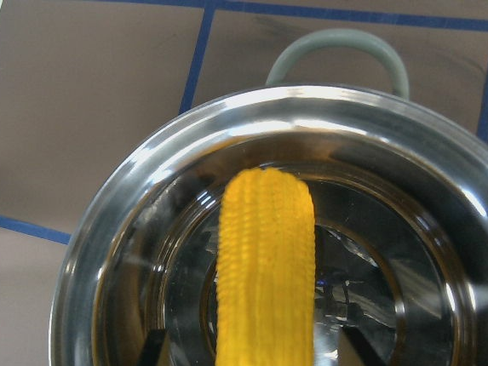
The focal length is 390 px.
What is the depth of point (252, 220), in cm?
21.9
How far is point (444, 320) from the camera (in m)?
0.227
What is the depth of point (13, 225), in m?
0.370
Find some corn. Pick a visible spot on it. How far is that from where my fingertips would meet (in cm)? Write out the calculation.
Where the fingertips would meet: at (251, 347), depth ≈ 16.0 cm
Corn: at (266, 220), depth ≈ 21.7 cm
Ahead = object depth - fingertip depth = 21.7 - 16.0 = 5.7 cm
Right of the fingertips ≈ 1.3 cm
Down from the fingertips ≈ -4.9 cm
Straight-line distance = √(ahead² + right² + down²) = √(5.7² + 1.3² + (-4.9)²) = 7.6 cm
